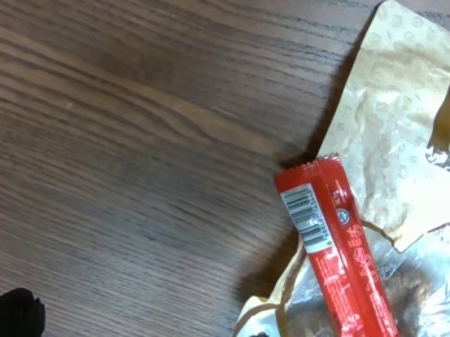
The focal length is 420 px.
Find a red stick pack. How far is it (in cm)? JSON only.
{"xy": [317, 196], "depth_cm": 20.2}
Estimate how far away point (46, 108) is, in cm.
21.0
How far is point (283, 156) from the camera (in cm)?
21.7
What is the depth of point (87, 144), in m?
0.215
